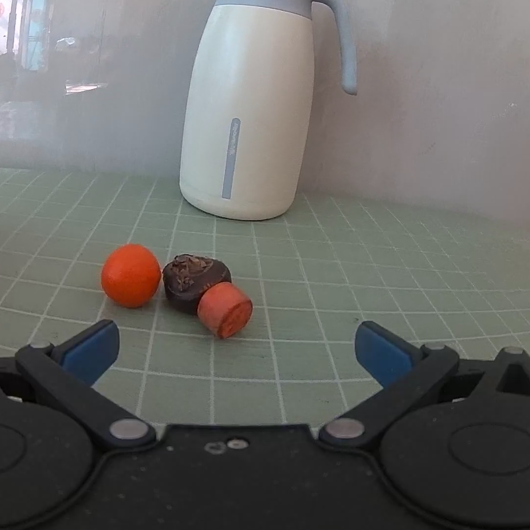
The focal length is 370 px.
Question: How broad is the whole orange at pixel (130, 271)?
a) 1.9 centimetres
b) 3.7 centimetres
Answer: b

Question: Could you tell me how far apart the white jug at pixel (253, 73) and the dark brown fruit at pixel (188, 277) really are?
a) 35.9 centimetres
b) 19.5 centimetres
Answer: b

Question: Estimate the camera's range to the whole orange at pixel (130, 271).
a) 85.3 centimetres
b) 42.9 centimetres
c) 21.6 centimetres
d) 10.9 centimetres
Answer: c

